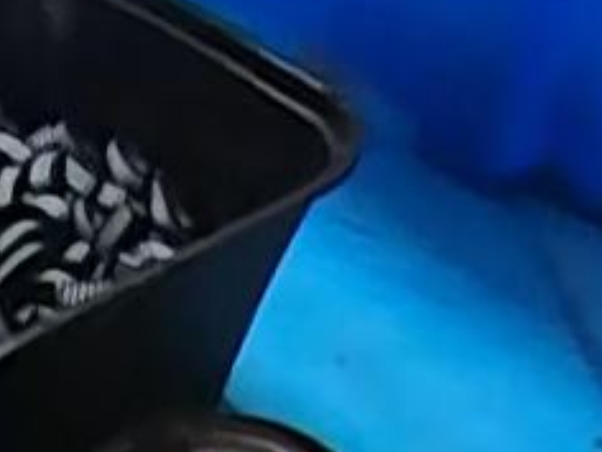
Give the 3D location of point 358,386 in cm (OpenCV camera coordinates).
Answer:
(1.9, 5.2, 51.3)

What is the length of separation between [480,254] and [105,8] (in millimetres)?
160

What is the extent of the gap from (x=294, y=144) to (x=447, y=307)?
0.11m

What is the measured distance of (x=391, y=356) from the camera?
52.2 cm

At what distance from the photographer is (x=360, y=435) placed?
0.50m

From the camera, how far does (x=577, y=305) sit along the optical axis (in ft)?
1.82

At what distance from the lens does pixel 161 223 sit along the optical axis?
1.672ft

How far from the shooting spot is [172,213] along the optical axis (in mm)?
507

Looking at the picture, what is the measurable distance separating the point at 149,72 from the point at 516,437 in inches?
6.46

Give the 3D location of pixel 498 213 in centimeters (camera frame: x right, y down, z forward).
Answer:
(7.3, -0.5, 59.7)

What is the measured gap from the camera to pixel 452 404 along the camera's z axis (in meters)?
0.51

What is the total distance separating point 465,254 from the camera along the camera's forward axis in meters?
0.57

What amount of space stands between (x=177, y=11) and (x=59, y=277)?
0.09 metres

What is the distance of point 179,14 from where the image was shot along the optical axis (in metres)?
0.49

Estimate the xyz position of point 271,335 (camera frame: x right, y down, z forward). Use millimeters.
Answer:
(-10, 36, 522)

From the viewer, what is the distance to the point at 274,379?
51.3cm

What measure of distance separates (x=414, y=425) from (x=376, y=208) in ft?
0.40

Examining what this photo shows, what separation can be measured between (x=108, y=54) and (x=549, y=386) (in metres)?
0.18
